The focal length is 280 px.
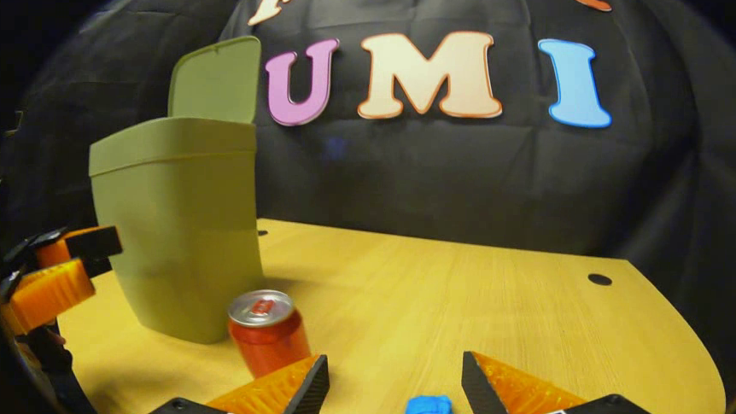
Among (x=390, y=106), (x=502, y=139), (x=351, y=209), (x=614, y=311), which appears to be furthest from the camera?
(x=351, y=209)

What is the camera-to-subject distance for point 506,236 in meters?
0.64

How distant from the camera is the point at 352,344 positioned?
285 mm

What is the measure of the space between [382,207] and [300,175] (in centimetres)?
29.9

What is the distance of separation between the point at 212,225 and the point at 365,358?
249mm

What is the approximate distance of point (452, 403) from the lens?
7.05 inches

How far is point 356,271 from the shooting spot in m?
0.51

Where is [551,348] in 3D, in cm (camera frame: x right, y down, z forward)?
(22.3, 19.2, 23.3)

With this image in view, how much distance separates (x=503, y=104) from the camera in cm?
57.5

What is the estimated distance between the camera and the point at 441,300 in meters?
0.39

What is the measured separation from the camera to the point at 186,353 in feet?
0.77

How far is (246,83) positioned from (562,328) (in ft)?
2.12

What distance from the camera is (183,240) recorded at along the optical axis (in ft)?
0.81

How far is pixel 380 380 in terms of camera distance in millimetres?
222

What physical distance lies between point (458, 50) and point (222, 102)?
59.0cm

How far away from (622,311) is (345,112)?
85.1 centimetres

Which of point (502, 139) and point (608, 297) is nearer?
point (608, 297)

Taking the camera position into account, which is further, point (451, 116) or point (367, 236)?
point (367, 236)

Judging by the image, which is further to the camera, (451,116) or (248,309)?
(451,116)

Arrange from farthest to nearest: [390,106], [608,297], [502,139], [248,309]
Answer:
[390,106]
[502,139]
[608,297]
[248,309]

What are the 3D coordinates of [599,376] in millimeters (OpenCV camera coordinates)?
(256, 207, 155)

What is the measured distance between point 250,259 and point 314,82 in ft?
2.20

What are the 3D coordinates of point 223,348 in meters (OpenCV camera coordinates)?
(-0.188, 0.190, 0.258)
